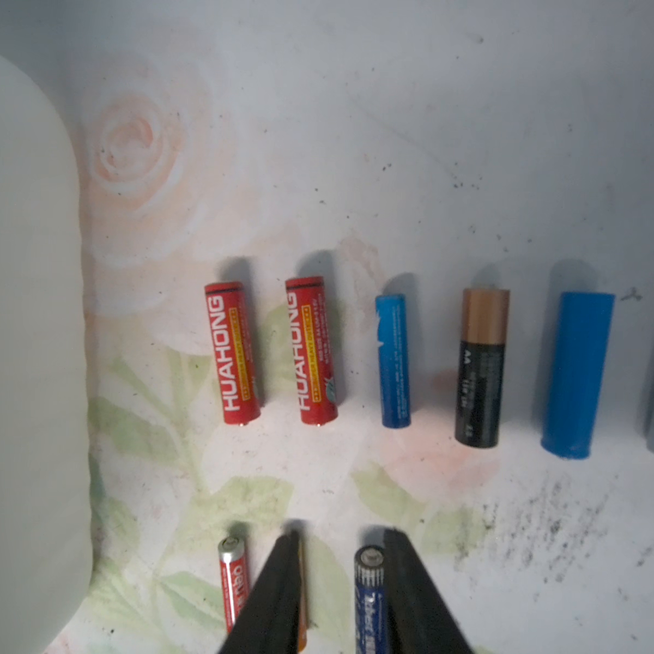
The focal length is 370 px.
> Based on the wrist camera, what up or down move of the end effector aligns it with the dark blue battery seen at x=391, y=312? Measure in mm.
40 up
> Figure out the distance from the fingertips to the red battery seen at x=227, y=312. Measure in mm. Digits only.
75
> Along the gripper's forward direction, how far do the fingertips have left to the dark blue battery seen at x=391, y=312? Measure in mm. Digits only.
49
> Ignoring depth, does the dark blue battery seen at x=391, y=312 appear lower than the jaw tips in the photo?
no
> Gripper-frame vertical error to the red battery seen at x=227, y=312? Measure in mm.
38 up
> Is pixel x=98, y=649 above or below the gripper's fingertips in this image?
below
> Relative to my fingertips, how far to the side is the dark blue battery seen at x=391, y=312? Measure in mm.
20 to the right
